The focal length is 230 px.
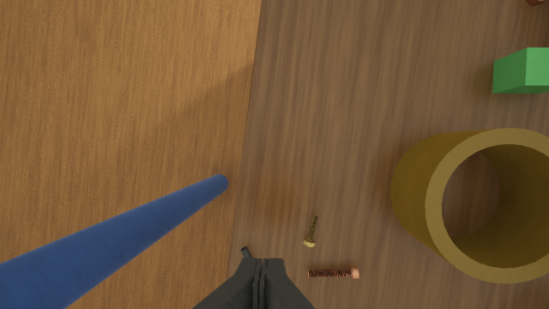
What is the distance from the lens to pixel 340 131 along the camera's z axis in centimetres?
19.2

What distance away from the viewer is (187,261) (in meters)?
1.12

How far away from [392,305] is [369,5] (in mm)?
247

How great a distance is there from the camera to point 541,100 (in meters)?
0.18

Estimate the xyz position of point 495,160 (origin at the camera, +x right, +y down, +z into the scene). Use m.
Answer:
(0.170, 0.004, 0.180)

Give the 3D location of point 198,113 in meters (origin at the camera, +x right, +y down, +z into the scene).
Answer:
(-0.356, -0.191, 1.094)

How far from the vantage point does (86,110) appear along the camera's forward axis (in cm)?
112.3

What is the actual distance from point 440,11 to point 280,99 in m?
0.14

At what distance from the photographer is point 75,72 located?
111.8cm

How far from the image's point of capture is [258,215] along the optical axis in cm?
19.9

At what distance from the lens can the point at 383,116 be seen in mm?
190

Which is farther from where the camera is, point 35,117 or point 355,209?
point 35,117

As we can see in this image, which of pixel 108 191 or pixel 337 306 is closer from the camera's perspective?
pixel 337 306

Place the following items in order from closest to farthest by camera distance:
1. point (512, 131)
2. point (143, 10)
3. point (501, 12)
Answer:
point (512, 131), point (501, 12), point (143, 10)

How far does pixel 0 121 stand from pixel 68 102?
0.36 m

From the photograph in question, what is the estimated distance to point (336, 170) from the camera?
194 millimetres

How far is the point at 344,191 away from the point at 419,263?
85mm
